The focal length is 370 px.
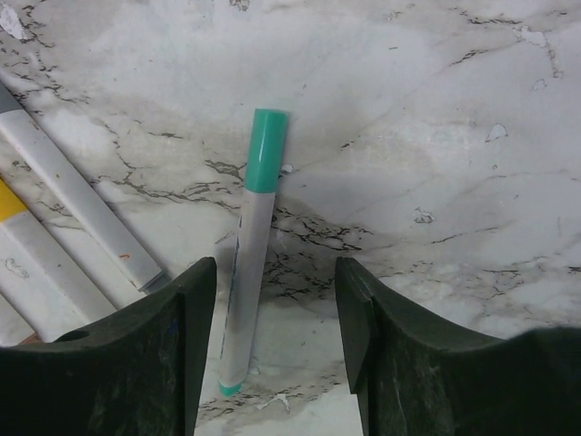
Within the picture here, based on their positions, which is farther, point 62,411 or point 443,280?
point 443,280

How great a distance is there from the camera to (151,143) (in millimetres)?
148

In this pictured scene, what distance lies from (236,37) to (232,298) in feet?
0.336

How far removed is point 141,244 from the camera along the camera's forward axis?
0.519 feet

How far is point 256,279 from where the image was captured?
0.152 metres

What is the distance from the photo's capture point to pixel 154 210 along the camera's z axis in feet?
0.506

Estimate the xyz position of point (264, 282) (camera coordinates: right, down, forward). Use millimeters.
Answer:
(-11, 28, 158)

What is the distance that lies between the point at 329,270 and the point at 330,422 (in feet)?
0.252

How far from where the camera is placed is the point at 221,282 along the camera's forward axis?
159mm

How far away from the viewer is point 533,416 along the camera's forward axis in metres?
0.037

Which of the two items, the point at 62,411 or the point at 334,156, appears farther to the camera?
the point at 334,156

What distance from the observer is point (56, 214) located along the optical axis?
0.159 meters

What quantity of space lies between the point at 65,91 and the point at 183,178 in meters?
0.058

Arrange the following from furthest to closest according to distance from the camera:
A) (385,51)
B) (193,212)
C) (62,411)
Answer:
(193,212) > (385,51) > (62,411)

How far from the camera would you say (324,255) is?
152 millimetres

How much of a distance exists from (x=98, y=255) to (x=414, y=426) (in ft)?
0.477

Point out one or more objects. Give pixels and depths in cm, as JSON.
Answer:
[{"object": "teal-capped pen", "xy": [249, 273], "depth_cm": 15.0}]

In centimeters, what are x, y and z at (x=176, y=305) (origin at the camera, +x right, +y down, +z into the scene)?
(-3.0, 2.3, 9.7)
